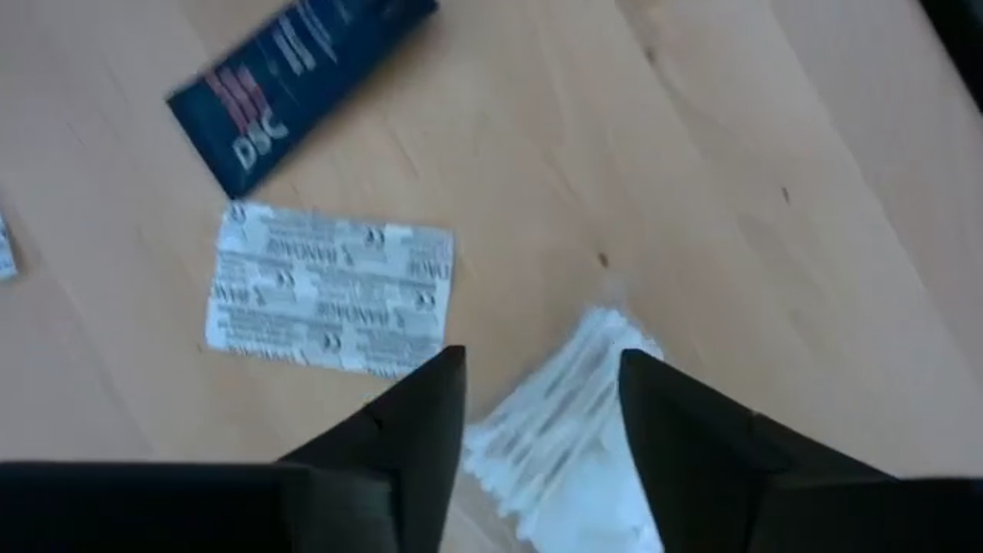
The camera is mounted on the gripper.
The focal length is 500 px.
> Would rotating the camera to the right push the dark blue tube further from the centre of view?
yes
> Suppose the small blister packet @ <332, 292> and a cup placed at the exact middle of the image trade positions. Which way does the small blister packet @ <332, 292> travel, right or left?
right
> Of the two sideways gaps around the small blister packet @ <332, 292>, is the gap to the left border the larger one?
no
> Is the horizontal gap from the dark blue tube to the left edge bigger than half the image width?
no
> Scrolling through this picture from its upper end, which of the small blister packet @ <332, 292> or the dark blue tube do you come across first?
the dark blue tube
